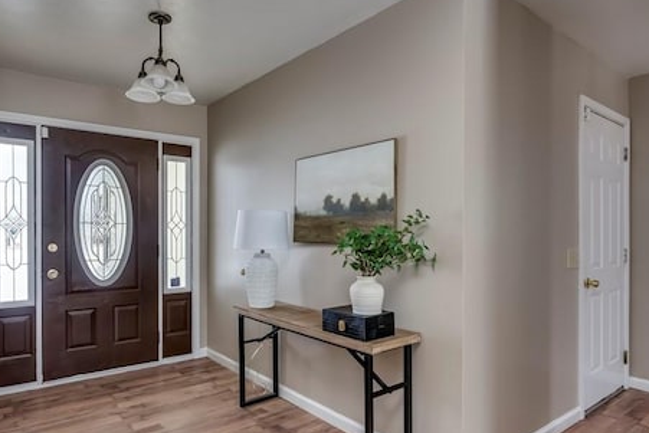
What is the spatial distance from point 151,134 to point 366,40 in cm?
223

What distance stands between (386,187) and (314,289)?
93 cm

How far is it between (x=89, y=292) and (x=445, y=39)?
129 inches

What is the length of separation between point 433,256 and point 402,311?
366 mm

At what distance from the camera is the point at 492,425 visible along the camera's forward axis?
2.25 metres

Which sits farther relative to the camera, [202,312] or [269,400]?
[202,312]

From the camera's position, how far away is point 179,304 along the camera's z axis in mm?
4074

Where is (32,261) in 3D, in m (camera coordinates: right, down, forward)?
(-2.34, 0.36, 3.36)

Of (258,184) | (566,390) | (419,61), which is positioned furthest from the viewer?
(258,184)

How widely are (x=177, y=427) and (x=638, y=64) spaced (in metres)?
4.07

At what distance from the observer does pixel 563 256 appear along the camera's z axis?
2832 mm

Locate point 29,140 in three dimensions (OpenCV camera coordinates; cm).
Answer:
(-235, -60, 339)

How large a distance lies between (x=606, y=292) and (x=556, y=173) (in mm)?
1153

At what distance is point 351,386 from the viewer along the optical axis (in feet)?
8.68

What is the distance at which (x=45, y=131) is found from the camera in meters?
3.43

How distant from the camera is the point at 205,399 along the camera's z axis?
314cm

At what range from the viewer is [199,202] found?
13.8 feet

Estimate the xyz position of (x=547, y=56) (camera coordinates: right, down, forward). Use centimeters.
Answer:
(132, -94, 275)

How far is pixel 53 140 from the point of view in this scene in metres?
3.46

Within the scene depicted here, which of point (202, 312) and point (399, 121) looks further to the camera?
point (202, 312)

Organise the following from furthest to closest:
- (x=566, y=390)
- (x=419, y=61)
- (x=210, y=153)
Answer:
(x=210, y=153) > (x=566, y=390) > (x=419, y=61)

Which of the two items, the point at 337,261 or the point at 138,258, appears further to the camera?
the point at 138,258

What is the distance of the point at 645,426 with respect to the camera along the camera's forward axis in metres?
2.82
